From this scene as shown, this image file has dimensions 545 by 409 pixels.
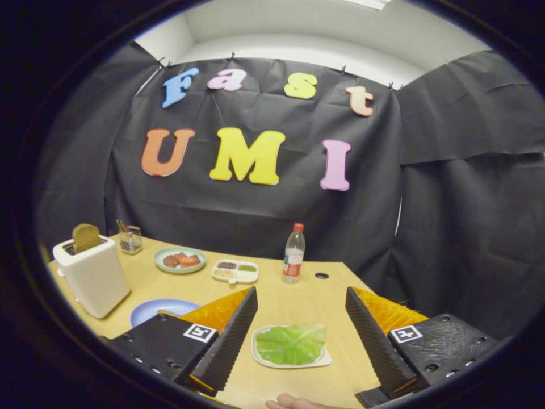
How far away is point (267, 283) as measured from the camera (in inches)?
21.98

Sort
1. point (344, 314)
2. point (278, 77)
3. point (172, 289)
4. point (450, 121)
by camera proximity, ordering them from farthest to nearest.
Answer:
point (278, 77)
point (450, 121)
point (172, 289)
point (344, 314)

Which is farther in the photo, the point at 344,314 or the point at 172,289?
the point at 172,289

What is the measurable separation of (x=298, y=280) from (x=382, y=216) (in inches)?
25.71

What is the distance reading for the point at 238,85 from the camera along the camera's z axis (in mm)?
872

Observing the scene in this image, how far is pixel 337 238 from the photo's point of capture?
0.93m

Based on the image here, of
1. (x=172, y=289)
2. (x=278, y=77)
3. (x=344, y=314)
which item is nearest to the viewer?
(x=344, y=314)

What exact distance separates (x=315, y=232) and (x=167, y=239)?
2.689 ft

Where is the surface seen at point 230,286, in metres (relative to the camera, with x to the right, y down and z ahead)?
(-0.142, 0.285, 0.508)

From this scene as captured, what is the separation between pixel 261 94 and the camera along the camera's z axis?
0.89 m

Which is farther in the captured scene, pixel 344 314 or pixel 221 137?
pixel 221 137

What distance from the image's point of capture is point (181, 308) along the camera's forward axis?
1.056ft

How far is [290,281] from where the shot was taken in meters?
0.56

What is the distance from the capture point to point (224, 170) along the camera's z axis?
91.5 centimetres

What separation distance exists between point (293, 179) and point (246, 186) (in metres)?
0.24

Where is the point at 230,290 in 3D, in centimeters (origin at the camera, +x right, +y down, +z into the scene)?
(-13.9, 29.0, 48.4)

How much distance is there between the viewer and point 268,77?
0.88 m

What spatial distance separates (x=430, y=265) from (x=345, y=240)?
1.631 feet

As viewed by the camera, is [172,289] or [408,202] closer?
[172,289]

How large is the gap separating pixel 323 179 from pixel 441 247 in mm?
729

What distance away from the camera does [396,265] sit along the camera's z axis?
31.71 inches

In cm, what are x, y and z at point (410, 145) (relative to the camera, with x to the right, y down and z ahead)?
(78.6, -41.6, 79.8)

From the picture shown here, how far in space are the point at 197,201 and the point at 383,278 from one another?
117.7cm
